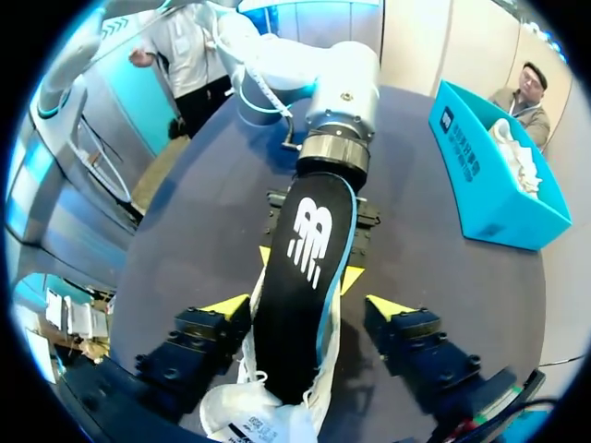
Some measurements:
<question>distance from camera to the spot at pixel (229,276)? Answer in cm.</question>
<answer>25.8 cm.</answer>
<question>In this picture, how far from the camera is the insole located at (304,268)? Answer in cm.</question>
<answer>13.2 cm.</answer>
<question>Less than 70 cm between the lens and the spot at pixel (393,144)?</question>
<answer>Yes.</answer>
<question>Give the depth of the spot at pixel (330,181) relative to the camera. Answer in cm.</question>
<answer>13.4 cm.</answer>
<question>Range to the spot at pixel (340,178)? Answer in cm.</question>
<answer>13.2 cm.</answer>
<question>In terms of distance to the camera, which is greater: the spot at pixel (382,287) or the spot at pixel (411,160)?</question>
<answer>The spot at pixel (411,160).</answer>
